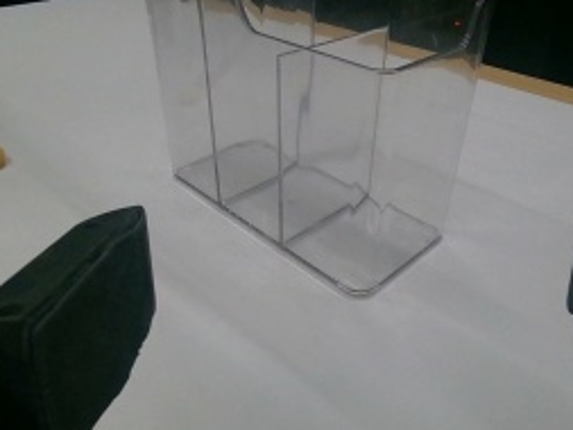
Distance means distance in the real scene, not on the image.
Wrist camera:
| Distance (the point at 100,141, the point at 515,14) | 1750 millimetres |
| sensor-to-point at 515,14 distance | 1632 millimetres |
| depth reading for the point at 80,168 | 256 millimetres |
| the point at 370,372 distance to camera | 154 millimetres |
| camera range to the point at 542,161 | 265 millimetres |
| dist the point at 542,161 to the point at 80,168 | 248 millimetres |
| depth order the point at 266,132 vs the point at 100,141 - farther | the point at 100,141 |
